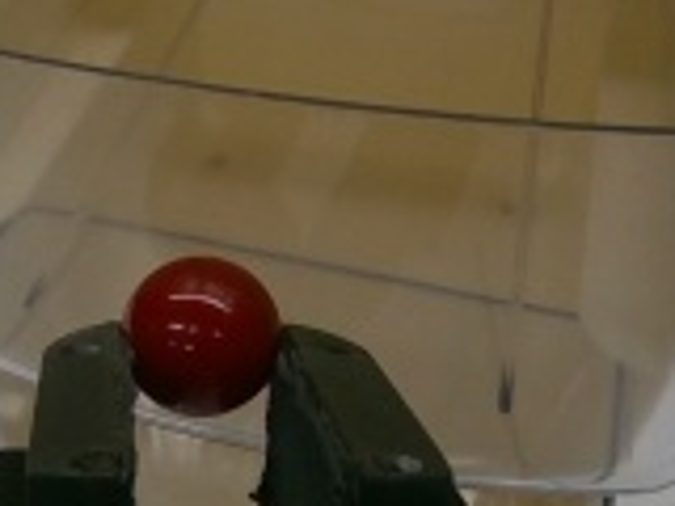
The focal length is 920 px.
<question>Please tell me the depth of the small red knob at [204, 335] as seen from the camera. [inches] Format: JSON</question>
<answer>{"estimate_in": 4}</answer>
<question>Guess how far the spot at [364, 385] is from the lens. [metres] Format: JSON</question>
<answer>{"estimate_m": 0.09}</answer>
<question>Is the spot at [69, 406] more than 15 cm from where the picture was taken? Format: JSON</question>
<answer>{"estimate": false}</answer>
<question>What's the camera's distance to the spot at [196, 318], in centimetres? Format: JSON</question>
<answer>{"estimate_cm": 10}</answer>
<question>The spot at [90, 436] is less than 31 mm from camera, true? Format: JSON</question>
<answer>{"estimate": false}</answer>
